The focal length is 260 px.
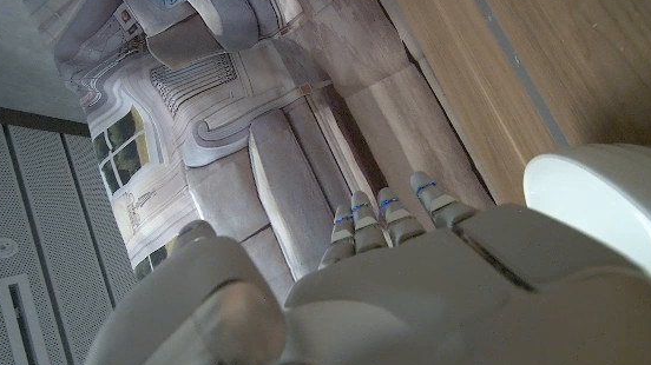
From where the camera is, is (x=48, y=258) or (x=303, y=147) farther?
(x=48, y=258)

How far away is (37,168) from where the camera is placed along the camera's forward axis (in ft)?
3.800

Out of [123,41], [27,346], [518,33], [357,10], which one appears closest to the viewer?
[518,33]

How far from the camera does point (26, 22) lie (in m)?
0.899

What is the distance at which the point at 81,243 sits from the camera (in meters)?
1.177

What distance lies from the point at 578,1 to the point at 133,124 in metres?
0.842

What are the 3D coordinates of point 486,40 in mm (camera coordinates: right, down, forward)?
(182, -148, 301)

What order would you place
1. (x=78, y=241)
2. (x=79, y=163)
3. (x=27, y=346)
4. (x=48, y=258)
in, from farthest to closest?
(x=79, y=163) > (x=78, y=241) > (x=48, y=258) > (x=27, y=346)

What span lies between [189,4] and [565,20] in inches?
30.56

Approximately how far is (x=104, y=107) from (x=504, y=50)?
0.926 m

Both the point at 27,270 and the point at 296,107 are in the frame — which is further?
the point at 27,270

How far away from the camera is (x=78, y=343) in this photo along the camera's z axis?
1.024 m

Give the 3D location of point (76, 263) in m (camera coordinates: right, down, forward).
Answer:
(-1.094, 0.326, 1.131)

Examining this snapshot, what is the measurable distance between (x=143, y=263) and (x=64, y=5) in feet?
2.440

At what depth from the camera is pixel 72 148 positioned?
132.0cm

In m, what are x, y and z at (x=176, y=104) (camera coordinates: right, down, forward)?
(-0.333, -0.160, 0.586)

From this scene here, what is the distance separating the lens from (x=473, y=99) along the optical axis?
40.4 centimetres

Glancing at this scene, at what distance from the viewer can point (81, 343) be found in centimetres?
103.3

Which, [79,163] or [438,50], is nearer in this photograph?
[438,50]

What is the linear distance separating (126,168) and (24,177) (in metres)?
0.879

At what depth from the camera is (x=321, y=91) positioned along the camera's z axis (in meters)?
0.550

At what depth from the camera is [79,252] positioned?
1156 mm

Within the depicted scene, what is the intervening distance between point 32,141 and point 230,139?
1.312 meters
